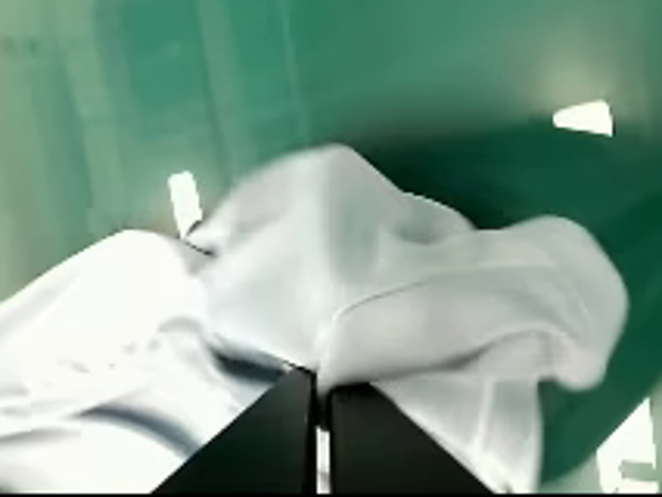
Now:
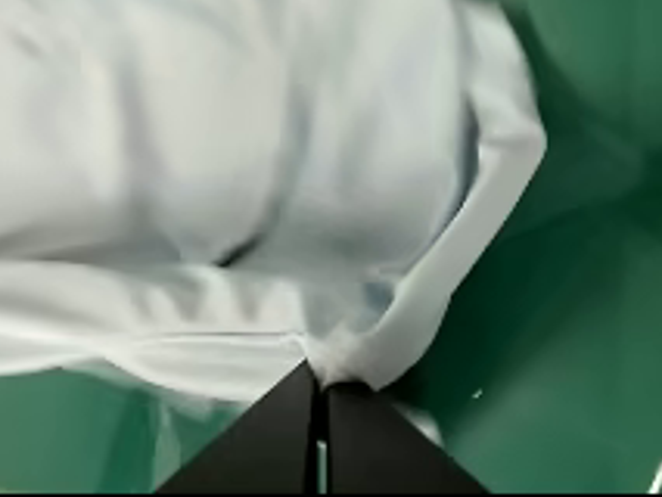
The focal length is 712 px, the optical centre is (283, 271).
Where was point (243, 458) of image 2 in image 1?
on the gripper
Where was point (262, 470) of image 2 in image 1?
on the gripper
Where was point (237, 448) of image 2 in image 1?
on the gripper
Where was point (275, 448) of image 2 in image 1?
on the gripper
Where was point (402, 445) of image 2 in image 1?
on the gripper
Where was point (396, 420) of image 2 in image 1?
on the gripper
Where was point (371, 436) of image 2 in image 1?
on the gripper
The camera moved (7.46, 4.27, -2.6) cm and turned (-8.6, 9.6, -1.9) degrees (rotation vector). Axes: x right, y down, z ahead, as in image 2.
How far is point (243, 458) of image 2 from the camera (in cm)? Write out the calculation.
In image 1: it moves with the camera, so can't triangulate
Depth by eye ≈ 11.5 cm
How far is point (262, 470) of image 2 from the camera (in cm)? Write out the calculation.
In image 1: it moves with the camera, so can't triangulate
Depth by eye ≈ 11.0 cm
